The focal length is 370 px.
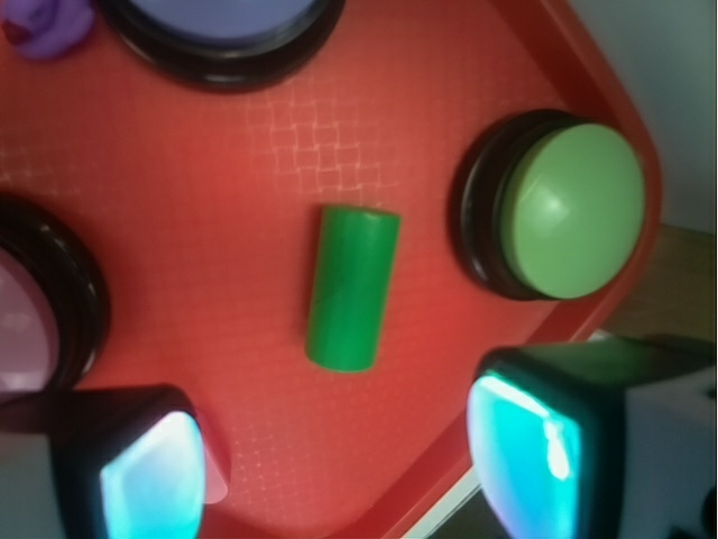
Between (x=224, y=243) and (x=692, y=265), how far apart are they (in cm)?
22.2

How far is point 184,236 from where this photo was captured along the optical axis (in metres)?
0.138

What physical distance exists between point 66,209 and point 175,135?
4.7 centimetres

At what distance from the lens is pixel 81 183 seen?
4.90 inches

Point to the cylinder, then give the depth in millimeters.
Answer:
(351, 288), 131 millimeters

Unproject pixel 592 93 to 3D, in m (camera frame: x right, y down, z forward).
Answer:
(0.109, -0.078, 0.150)

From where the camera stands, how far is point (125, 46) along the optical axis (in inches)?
4.61

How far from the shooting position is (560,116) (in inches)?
5.68

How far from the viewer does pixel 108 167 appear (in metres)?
0.125

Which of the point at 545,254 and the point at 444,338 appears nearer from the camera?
the point at 545,254

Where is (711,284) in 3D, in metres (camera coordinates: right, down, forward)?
(0.176, 0.005, 0.157)

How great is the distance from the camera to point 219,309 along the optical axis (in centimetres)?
14.9

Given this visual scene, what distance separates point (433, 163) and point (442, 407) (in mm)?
124

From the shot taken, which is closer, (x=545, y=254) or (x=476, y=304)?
(x=545, y=254)

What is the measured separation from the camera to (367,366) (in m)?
0.142

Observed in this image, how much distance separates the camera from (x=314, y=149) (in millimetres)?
142

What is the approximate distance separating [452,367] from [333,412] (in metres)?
0.064
